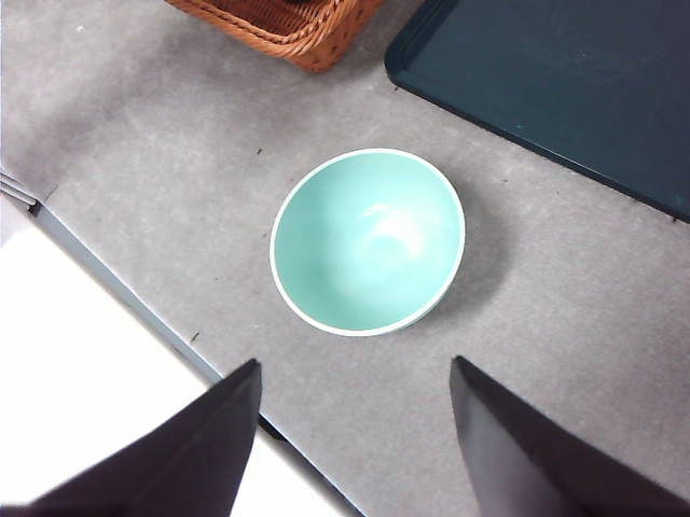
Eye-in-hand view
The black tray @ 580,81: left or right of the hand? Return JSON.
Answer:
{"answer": "right"}
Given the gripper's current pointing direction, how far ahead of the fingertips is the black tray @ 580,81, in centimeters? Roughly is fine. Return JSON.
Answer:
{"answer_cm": 26}
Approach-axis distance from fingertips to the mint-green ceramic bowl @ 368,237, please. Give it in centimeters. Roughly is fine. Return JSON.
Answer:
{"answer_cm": 22}
